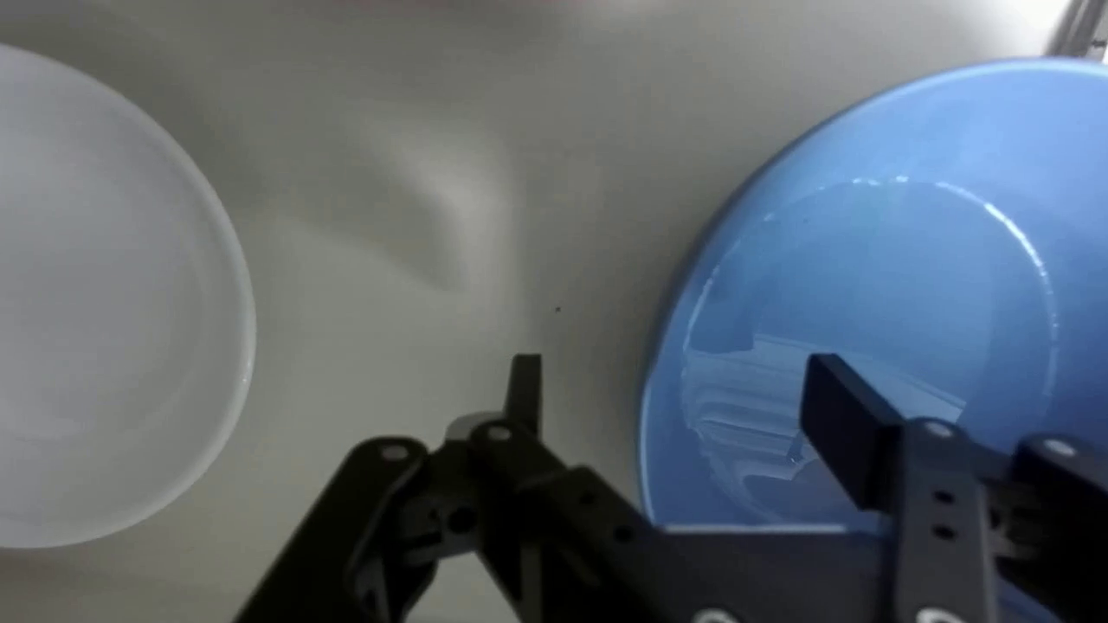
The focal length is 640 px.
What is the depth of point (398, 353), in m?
0.21
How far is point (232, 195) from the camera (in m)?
0.20
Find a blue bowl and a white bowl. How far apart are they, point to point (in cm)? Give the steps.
Blue bowl: pixel (902, 252), depth: about 20.1 cm
White bowl: pixel (125, 279), depth: about 18.8 cm
Gap in the image plane: about 23.7 cm
Depth gap = 20.1 - 18.8 = 1.3 cm
Total distance = sqrt(gap in the image plane^2 + depth gap^2) = sqrt(23.7^2 + 1.3^2) = 23.7 cm
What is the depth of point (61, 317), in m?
0.19
